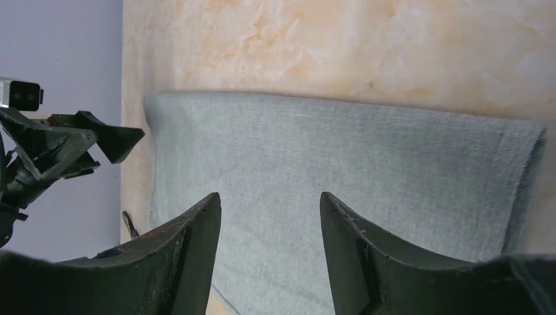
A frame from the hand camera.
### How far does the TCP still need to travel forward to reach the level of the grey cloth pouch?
I'd say 1.6 cm.

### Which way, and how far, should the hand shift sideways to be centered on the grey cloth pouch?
About 9.0 cm right, I think.

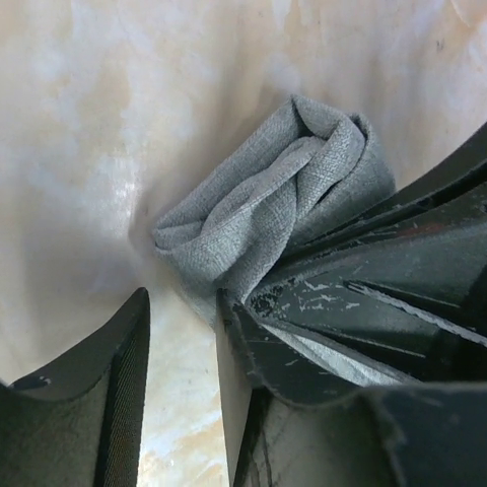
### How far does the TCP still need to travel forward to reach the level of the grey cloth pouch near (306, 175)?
I'd say 2.5 cm.

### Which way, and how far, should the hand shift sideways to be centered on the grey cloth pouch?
About 3.9 cm right, I think.

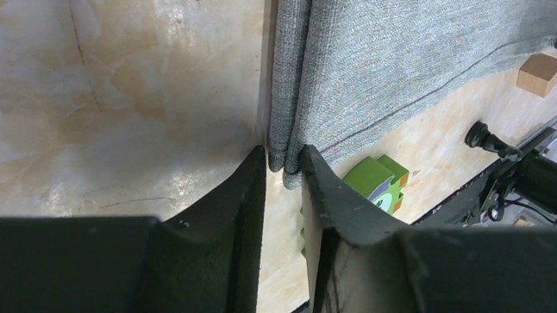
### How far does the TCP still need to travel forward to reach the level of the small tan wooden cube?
I'd say 14.8 cm.

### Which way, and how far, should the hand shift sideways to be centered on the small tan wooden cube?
About 22.3 cm right, I think.

